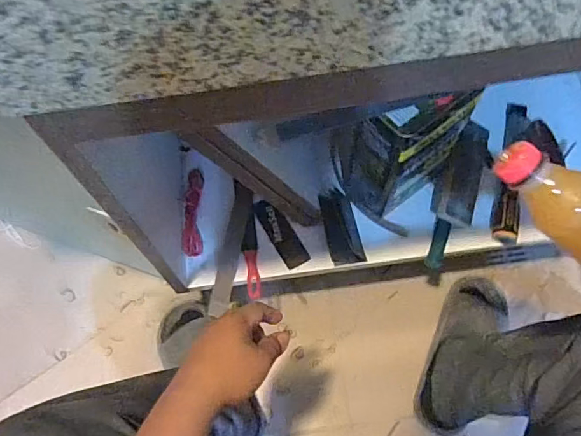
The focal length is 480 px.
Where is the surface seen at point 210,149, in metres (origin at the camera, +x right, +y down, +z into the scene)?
(-0.098, -0.084, 0.592)

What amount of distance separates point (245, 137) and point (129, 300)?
20.41 inches

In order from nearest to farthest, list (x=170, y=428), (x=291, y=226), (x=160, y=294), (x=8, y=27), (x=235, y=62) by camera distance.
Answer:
(x=8, y=27)
(x=235, y=62)
(x=170, y=428)
(x=291, y=226)
(x=160, y=294)

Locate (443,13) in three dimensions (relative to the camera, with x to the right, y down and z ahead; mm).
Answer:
(90, -120, 289)

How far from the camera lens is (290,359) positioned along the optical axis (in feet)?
2.869

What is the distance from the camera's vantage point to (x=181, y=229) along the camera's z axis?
78.3cm

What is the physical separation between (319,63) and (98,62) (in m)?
0.134

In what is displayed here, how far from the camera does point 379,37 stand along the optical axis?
299 mm

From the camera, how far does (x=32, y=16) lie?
24.8 centimetres

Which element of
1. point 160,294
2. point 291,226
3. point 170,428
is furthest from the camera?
point 160,294

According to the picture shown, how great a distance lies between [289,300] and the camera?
0.925 meters

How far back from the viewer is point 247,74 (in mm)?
310

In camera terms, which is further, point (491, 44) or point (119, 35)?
point (491, 44)

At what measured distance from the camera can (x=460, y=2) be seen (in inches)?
11.17

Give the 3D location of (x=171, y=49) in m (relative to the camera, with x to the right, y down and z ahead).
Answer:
(-0.069, -0.098, 0.282)

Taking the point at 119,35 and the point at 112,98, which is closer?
the point at 119,35

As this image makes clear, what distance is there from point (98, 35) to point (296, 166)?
0.471 m

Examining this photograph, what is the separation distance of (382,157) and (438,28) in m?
0.362

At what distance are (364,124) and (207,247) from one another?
0.335 m

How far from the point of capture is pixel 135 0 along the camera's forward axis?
0.249m

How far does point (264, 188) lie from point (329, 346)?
36.6 cm

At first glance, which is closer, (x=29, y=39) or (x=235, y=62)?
(x=29, y=39)

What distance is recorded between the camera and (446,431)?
73.1cm
